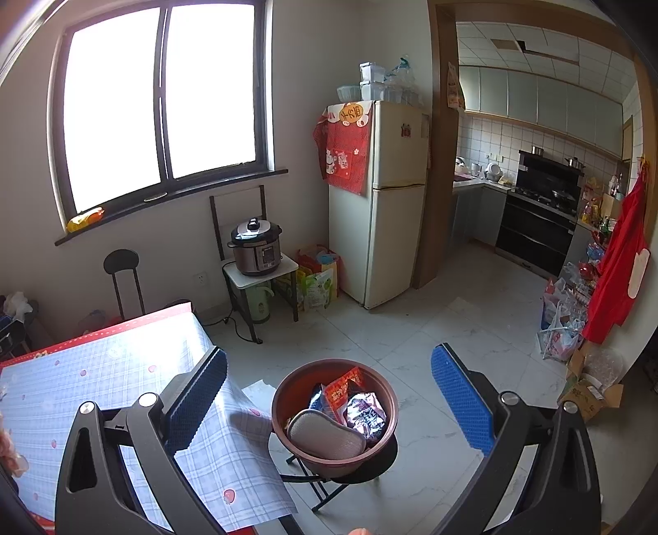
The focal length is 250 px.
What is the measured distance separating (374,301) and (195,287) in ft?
4.154

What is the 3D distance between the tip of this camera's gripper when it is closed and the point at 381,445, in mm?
398

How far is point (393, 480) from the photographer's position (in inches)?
31.74

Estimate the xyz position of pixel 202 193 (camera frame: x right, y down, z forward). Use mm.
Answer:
(-750, -483, 1341)

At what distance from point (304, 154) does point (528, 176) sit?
2711 millimetres

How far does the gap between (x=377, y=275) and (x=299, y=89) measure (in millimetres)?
1396

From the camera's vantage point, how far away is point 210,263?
1567 millimetres

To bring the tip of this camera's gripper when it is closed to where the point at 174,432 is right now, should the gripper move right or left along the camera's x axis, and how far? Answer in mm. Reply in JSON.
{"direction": "left", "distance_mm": 54}

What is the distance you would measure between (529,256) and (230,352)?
3131 mm

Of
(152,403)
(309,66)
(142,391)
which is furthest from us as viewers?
(309,66)

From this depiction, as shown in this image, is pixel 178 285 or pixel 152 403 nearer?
pixel 152 403

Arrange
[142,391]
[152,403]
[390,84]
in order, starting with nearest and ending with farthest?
[152,403]
[142,391]
[390,84]

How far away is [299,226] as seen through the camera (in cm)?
187.7

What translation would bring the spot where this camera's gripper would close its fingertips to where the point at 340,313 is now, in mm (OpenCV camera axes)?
(90, 248, 1665)

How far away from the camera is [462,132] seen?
283.2 centimetres

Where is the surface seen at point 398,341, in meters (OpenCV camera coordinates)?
(0.455, 0.437, 1.550)

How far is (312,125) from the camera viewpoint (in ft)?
5.125

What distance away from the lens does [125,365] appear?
0.479 meters

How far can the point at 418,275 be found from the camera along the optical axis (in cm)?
196.6

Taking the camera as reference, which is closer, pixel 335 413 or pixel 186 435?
pixel 186 435

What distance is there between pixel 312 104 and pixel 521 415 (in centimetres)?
189.0

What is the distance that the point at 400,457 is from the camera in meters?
0.905

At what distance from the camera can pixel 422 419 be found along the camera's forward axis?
1.068 m

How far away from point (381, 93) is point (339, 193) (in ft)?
2.367

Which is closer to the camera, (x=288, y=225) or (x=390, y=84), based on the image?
(x=390, y=84)

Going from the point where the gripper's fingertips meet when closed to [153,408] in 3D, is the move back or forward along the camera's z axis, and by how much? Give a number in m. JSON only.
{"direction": "back", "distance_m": 0.068}

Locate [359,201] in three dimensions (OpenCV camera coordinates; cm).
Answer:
(19.3, -44.3, 150.0)
